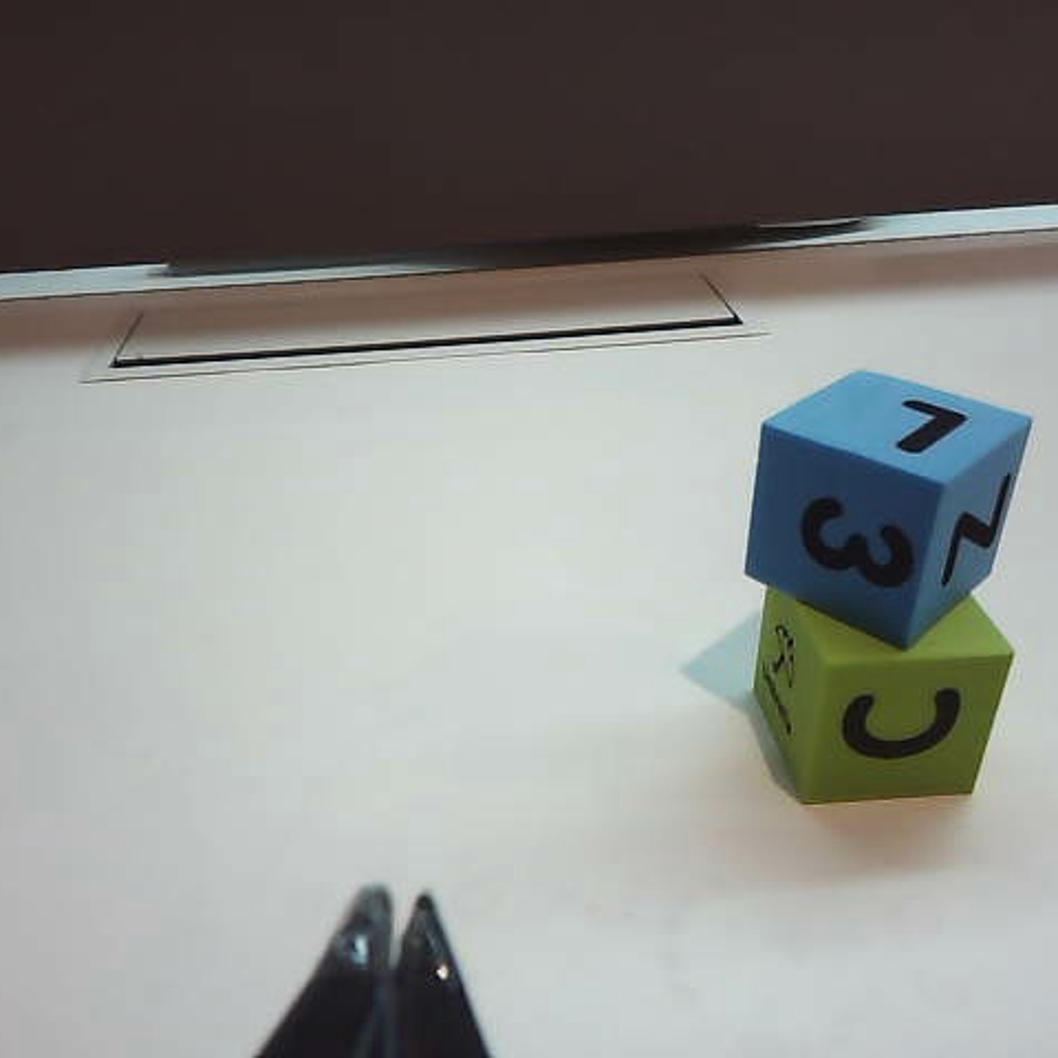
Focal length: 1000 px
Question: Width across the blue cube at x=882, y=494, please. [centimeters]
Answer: ~6.7 centimeters

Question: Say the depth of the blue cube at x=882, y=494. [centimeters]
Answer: ~24.9 centimeters

